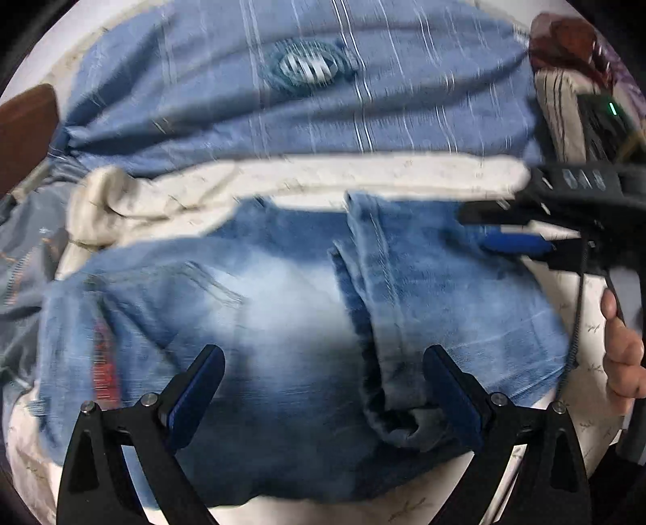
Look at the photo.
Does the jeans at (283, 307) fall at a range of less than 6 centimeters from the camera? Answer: No
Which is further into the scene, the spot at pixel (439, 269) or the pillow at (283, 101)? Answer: pillow at (283, 101)
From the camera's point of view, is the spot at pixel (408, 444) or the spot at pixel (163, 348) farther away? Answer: spot at pixel (163, 348)
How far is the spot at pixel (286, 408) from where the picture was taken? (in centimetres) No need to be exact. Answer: 12
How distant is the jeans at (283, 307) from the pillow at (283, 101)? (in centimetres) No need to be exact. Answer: 31
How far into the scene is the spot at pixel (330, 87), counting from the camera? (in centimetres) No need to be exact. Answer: 30
